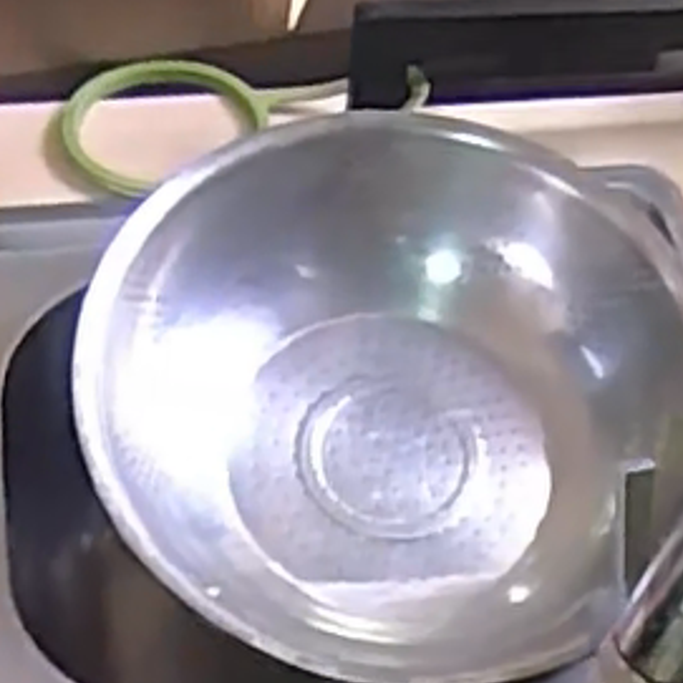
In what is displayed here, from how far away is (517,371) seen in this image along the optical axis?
732mm

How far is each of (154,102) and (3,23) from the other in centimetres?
9.3

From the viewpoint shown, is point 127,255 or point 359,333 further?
point 359,333

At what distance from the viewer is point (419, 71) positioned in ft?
2.600

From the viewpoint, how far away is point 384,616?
0.677m

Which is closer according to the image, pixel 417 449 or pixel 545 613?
pixel 545 613

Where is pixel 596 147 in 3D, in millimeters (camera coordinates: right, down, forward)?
(155, -118, 864)

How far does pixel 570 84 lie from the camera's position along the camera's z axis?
0.814 m

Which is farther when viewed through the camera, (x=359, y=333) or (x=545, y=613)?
(x=359, y=333)

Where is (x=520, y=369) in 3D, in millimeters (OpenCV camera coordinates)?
(92, 14, 729)

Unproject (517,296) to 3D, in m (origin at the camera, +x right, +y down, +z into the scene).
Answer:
(0.090, -0.023, 0.722)

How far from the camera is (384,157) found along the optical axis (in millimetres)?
724

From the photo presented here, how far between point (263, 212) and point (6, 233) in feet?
0.449

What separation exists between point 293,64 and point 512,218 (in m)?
0.179

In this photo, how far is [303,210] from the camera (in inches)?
28.62

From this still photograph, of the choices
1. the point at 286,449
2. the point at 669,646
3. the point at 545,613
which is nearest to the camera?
the point at 669,646

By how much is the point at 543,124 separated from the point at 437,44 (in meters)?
0.105

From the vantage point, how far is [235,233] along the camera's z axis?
0.715m

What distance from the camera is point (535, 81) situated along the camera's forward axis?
810mm

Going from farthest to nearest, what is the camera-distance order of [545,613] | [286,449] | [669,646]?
[286,449] → [545,613] → [669,646]

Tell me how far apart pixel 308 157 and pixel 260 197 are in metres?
0.031

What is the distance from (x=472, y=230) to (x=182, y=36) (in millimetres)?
214

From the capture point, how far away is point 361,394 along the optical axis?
739 millimetres
